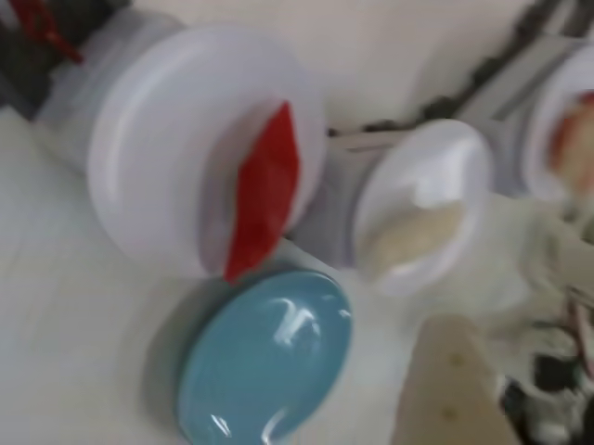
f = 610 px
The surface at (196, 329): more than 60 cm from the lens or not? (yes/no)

no

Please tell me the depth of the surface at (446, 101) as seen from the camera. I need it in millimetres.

approx. 374 mm

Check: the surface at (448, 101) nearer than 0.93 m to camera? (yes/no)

yes

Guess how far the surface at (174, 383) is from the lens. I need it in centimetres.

approx. 32.5 cm

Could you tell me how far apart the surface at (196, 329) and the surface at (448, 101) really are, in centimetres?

approx. 20.4 cm

